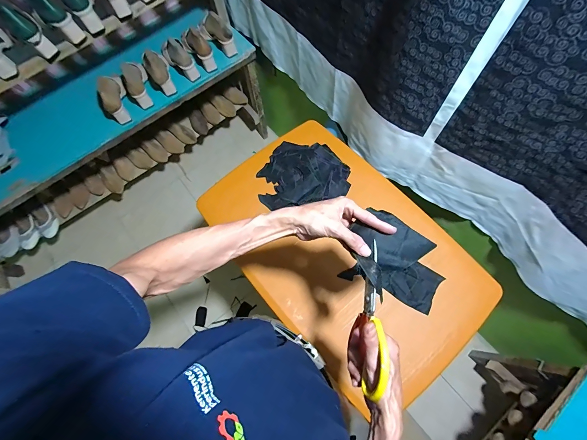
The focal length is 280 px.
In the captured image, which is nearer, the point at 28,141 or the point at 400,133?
the point at 400,133

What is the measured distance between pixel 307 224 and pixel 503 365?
4.004ft

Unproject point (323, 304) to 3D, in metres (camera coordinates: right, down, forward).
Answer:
(0.077, 0.219, 0.726)

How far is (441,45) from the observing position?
1.707 feet

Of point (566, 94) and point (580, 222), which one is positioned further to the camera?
point (580, 222)

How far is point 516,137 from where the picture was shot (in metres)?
0.565

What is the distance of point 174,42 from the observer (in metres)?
1.068

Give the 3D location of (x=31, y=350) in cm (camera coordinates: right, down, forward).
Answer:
(-17.3, 8.6, 18.6)

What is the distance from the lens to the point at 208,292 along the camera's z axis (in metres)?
1.473

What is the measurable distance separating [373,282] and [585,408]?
0.790m

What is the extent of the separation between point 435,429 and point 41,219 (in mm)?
2098

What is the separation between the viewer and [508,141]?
0.583 metres

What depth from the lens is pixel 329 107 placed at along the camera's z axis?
1.027 metres

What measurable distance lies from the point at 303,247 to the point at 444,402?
1.179m

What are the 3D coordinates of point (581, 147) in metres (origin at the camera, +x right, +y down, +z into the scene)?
(0.519, -0.131, 0.508)

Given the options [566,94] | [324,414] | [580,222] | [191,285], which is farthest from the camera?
[191,285]

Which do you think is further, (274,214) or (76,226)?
(76,226)

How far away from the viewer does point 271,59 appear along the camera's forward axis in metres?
1.167

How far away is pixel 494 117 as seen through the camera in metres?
0.557

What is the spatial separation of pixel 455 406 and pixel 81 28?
82.02 inches

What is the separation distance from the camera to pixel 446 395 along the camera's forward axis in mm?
1329

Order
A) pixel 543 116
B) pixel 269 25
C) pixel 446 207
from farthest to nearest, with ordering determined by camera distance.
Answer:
pixel 269 25 > pixel 446 207 > pixel 543 116

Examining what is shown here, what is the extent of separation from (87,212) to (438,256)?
73.15 inches
